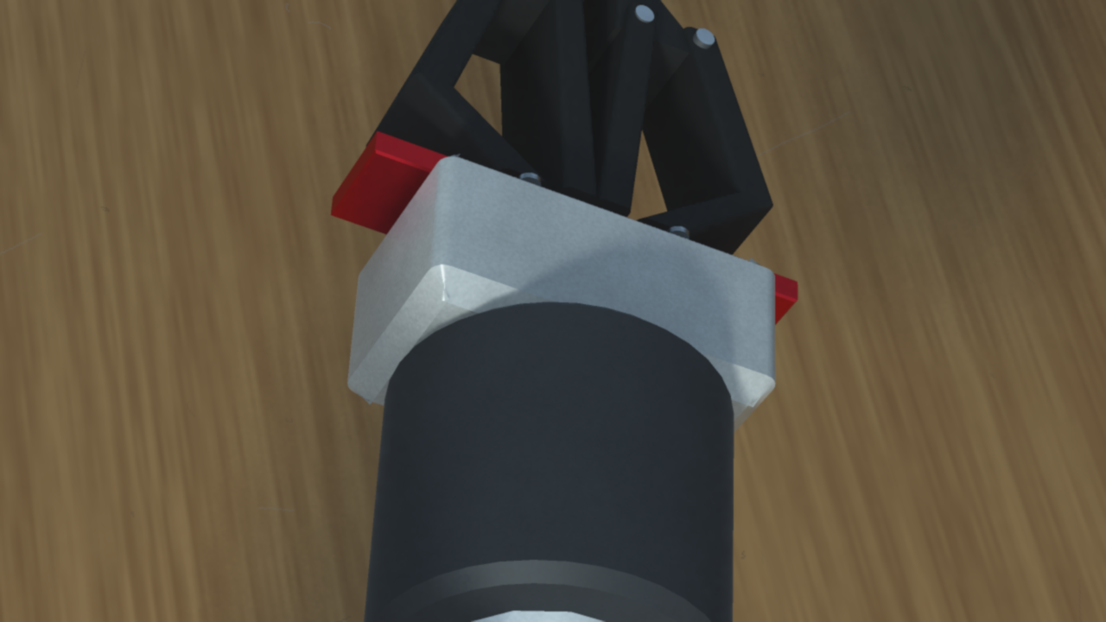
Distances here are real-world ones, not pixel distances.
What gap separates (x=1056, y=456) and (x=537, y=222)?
1.313ft

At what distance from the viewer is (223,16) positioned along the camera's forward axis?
3.656ft

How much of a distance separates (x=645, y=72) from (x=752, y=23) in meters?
0.427

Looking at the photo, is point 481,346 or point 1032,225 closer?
point 481,346

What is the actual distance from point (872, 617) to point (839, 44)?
23.2cm

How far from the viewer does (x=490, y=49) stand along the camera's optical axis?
70.6cm

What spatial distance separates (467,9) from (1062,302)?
407mm

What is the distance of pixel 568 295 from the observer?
0.629 meters

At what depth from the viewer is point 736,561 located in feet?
3.201

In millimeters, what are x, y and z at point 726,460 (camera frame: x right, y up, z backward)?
(33, -29, -621)

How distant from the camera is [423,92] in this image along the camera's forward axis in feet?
2.167

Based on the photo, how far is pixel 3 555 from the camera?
3.211ft

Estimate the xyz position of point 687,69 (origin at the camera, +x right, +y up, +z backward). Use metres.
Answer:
(0.029, 0.053, -0.705)

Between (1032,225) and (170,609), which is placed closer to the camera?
(170,609)

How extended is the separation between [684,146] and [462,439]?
5.07 inches

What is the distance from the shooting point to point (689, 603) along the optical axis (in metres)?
0.585

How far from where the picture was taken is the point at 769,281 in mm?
658

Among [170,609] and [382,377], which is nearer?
[382,377]

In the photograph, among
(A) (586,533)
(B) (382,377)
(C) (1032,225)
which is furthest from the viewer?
(C) (1032,225)

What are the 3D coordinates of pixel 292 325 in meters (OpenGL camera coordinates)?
(-0.084, -0.005, -1.032)

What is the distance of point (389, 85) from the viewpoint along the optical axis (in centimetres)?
109.4

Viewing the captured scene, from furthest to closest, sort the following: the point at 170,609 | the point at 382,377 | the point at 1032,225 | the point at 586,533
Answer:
the point at 1032,225 > the point at 170,609 > the point at 382,377 > the point at 586,533

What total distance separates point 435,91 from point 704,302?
0.233 feet
